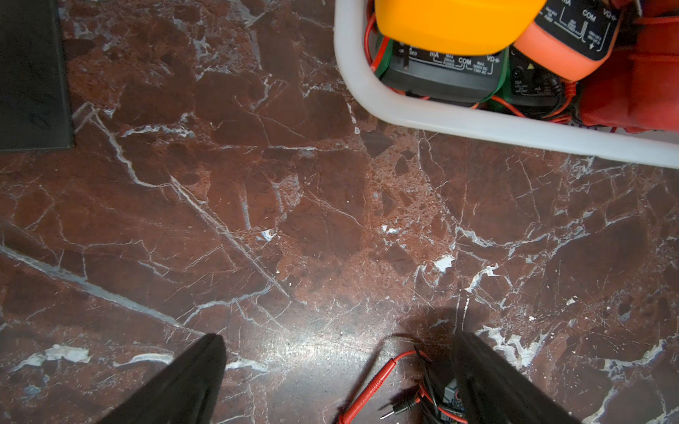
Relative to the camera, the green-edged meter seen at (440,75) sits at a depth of 5 in.
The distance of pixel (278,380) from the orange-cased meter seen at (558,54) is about 13 in.
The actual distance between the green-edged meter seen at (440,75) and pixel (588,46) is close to 5 in.
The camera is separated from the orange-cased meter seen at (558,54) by 6 in.
